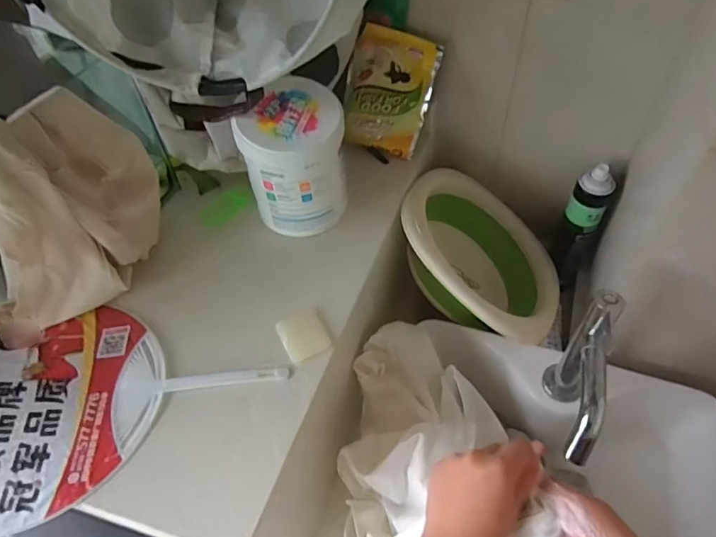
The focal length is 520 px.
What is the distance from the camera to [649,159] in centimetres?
56.8

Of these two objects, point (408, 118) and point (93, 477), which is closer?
point (93, 477)

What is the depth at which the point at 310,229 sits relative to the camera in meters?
0.613

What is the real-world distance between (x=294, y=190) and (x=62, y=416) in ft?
0.978

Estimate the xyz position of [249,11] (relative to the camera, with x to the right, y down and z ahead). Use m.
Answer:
(-0.109, -0.263, 0.545)

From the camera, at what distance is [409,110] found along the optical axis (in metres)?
0.669

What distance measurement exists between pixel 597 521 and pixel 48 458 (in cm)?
45.0

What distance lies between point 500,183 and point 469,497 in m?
0.500

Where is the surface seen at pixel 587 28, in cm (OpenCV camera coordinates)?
(27.2, -28.3, 58.6)

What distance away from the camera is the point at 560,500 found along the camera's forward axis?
0.377m

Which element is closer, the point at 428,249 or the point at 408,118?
the point at 428,249

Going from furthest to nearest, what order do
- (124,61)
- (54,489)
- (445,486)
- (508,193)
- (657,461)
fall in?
1. (508,193)
2. (657,461)
3. (124,61)
4. (54,489)
5. (445,486)

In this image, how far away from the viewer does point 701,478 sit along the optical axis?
54.8 centimetres

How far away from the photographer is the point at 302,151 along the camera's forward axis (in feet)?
1.743

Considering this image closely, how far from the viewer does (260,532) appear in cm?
60.2

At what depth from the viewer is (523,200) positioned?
755mm

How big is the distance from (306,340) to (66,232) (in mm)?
238

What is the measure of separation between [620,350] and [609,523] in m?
0.327

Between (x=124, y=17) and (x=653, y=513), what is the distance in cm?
77.3

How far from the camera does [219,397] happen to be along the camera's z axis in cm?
50.0

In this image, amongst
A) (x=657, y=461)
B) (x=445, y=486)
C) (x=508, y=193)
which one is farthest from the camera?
(x=508, y=193)

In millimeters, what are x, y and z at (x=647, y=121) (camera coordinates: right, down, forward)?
(351, -178, 594)

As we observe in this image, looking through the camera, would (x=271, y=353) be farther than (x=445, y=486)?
Yes
